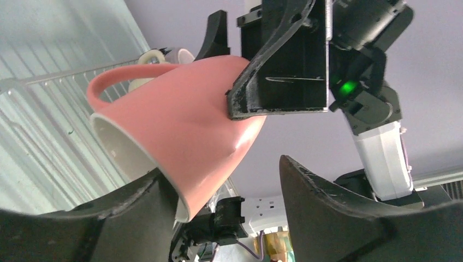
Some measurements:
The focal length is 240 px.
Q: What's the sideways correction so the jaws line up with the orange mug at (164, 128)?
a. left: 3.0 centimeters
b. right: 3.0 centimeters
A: a.
